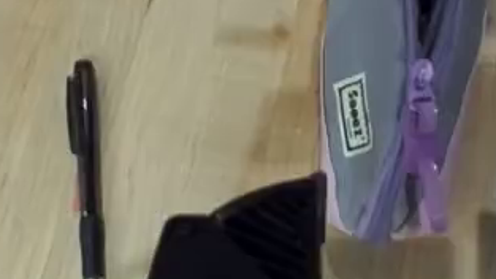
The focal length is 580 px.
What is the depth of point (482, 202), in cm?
34.0
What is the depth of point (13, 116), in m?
0.341
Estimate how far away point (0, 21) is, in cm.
35.6
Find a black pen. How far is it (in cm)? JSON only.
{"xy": [81, 84], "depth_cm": 33.9}
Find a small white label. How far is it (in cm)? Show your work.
Pixel: (352, 89)
Edge pixels: (349, 78), (358, 153)
Size in the image = √((358 − 349)² + (153 − 78)²) = 76 px
Actual size ≈ 3.9 cm
Depth = focal length × actual size ÷ size in the image = 580 × 3.9 ÷ 76 = 29.8 cm
